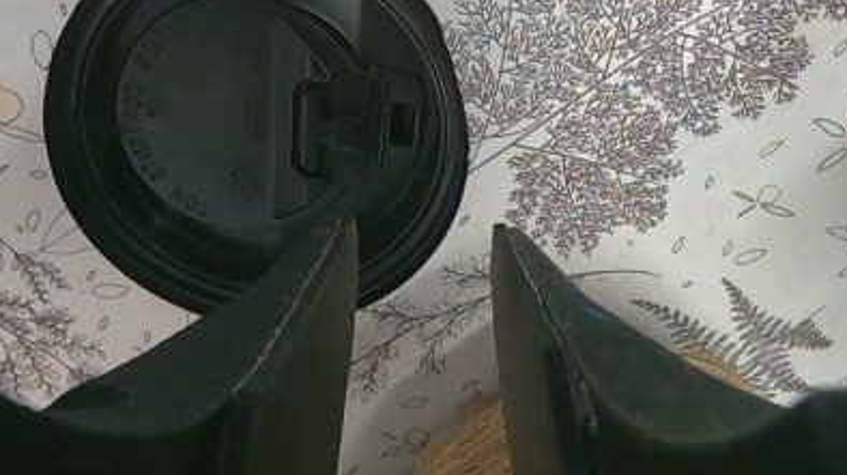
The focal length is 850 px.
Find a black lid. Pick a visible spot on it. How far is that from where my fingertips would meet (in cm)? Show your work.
Where the fingertips would meet: at (422, 243), depth ≈ 14.9 cm
Black lid: at (248, 84), depth ≈ 19.2 cm
Forward = object depth - fingertip depth = 19.2 - 14.9 = 4.3 cm
Right of the fingertips ≈ -4.0 cm
Down from the fingertips ≈ -3.1 cm
Distance = √(forward² + right² + down²) = √(4.3² + (-4.0)² + (-3.1)²) = 6.6 cm
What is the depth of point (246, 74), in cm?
19.0
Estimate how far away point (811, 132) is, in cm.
23.7
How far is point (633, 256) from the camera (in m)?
0.248
